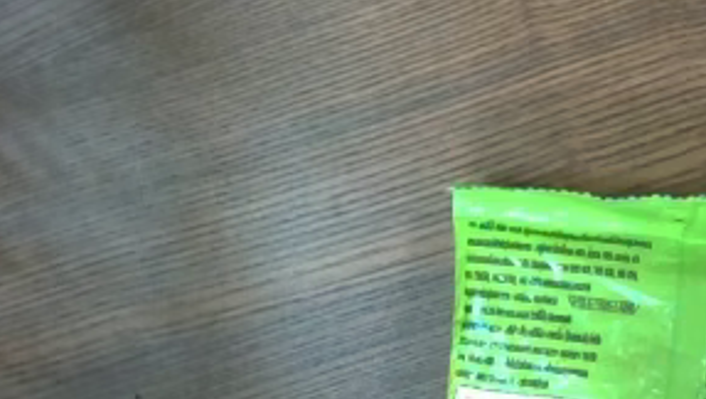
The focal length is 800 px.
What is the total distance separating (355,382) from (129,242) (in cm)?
9.1

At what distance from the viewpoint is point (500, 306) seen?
0.736 ft

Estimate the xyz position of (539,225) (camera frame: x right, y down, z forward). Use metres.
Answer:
(0.053, 0.007, 0.221)

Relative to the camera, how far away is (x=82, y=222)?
28.7cm

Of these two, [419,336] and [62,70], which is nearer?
[419,336]

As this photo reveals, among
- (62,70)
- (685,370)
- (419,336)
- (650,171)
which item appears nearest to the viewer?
(685,370)

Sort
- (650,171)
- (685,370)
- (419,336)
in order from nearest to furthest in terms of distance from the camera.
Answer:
(685,370) < (650,171) < (419,336)

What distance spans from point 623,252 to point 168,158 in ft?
0.498

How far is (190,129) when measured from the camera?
0.901 ft

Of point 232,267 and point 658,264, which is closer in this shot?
point 658,264

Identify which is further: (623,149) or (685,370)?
(623,149)

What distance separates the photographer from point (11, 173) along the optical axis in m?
0.293

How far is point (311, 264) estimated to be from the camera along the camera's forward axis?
266 millimetres

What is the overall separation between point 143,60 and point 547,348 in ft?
0.530

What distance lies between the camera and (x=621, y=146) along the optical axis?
0.238m

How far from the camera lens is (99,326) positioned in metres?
0.287

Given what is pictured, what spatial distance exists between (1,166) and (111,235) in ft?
0.152

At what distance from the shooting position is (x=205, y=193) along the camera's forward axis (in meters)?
0.274

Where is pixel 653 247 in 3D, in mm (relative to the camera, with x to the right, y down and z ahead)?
(83, 13, 212)

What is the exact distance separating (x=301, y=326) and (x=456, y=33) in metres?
0.107

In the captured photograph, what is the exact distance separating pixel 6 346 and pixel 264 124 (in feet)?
0.410

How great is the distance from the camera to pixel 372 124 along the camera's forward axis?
0.847 feet

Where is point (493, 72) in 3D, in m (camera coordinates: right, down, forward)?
(0.044, -0.039, 0.247)
